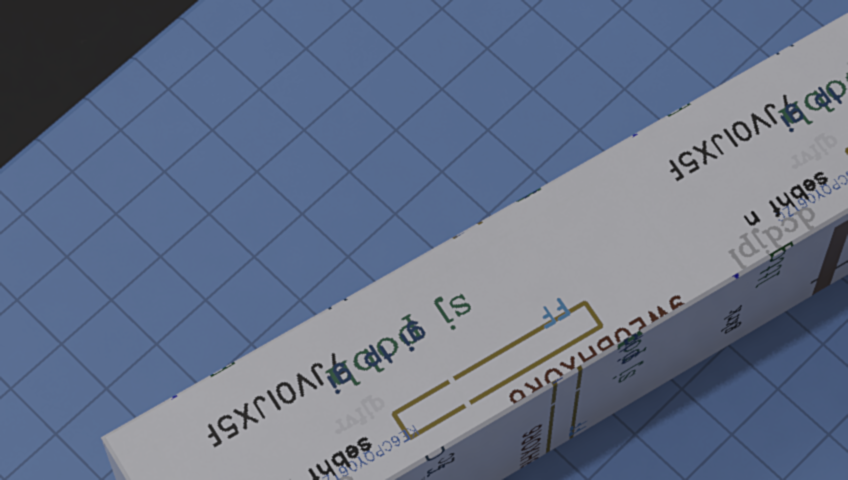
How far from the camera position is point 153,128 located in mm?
628

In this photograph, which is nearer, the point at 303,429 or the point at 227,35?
the point at 303,429

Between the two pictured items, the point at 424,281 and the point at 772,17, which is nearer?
the point at 424,281

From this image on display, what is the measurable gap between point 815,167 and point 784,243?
2.0cm

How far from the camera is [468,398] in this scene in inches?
21.75

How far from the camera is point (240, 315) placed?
0.609 metres

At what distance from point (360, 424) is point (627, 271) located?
0.218ft

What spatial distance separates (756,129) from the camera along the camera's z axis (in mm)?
577

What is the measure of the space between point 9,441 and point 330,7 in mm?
132

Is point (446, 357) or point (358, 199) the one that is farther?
point (358, 199)

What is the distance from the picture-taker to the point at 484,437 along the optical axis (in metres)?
0.557

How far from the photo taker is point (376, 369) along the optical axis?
0.555 m

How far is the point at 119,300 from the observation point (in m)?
0.610

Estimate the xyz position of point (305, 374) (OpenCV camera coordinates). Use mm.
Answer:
(-25, 28, 555)

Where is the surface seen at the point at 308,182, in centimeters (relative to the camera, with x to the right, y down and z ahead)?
(-2.7, -1.4, 62.2)

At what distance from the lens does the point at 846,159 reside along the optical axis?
57.4 centimetres

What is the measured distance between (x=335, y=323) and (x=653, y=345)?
0.228ft

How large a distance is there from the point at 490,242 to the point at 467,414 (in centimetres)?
4.0

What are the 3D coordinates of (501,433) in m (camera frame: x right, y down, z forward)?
(0.017, 0.041, 0.562)

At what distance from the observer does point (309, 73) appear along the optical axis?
0.634 meters
